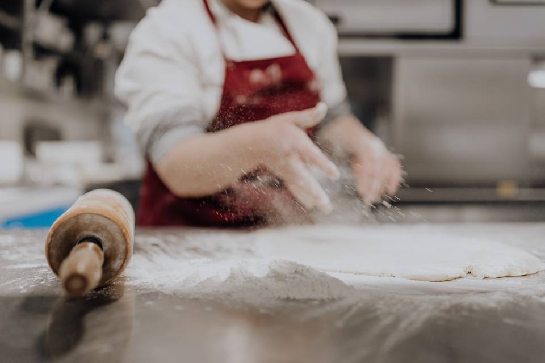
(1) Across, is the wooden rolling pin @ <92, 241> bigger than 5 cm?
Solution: yep
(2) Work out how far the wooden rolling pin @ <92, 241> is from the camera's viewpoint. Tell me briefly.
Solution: The range from the camera to the wooden rolling pin @ <92, 241> is 53.8 cm.
